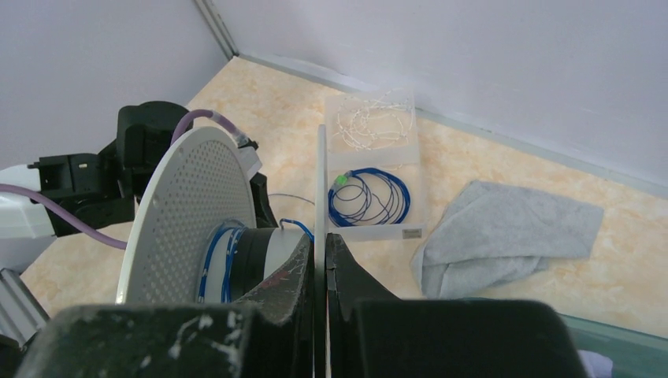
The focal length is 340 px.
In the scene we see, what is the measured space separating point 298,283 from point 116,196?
348mm

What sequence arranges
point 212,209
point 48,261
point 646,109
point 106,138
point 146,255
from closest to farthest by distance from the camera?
point 146,255 < point 212,209 < point 646,109 < point 48,261 < point 106,138

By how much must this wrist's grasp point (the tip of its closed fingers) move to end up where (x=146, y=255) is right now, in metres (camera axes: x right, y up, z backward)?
(-0.063, -0.003, 0.028)

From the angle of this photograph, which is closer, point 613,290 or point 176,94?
point 613,290

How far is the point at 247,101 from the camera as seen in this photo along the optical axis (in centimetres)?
81.4

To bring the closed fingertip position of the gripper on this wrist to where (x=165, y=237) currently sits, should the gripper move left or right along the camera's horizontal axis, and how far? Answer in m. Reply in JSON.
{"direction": "left", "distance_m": 0.063}

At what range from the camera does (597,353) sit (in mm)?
389

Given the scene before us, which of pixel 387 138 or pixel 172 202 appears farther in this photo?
pixel 387 138

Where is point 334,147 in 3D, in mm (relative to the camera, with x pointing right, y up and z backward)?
(0, 86, -673)

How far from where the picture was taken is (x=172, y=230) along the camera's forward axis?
14.0 cm

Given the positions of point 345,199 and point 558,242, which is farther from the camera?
point 345,199

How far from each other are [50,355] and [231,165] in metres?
0.178

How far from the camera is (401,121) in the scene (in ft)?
2.186

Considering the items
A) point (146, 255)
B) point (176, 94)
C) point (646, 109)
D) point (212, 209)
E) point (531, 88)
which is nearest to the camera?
point (146, 255)

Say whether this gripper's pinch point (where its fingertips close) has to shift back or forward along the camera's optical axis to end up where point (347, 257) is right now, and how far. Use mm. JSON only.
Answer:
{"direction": "back", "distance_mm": 39}

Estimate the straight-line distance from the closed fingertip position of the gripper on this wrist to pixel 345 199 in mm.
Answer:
463

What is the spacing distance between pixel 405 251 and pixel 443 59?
1.093 feet

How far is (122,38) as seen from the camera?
0.731m

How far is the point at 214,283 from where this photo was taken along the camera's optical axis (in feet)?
0.549

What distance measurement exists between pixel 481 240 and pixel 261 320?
0.501 meters

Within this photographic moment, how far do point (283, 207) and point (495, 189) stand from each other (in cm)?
36.7

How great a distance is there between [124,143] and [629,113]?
25.14 inches

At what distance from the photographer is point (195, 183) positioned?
16.1 centimetres

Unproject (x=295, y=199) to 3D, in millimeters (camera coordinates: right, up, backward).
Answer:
(-74, -16, -645)

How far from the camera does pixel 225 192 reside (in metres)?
0.194

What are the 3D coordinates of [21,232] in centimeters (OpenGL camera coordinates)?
(-30.5, -4.0, -32.8)

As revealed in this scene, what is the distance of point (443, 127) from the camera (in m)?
0.651
